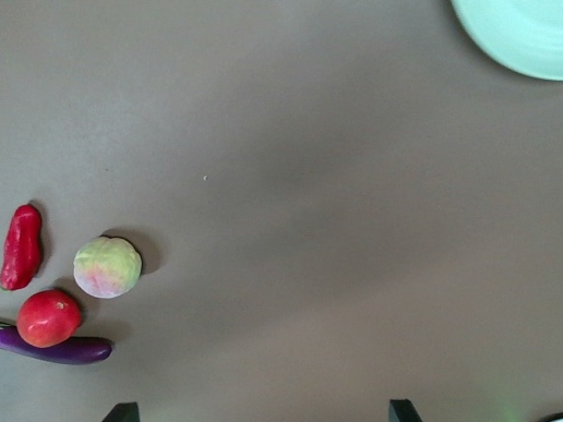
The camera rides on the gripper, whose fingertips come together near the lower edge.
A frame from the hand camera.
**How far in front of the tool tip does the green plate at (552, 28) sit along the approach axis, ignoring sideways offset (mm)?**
202 mm

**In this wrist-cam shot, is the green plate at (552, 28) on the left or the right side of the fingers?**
right

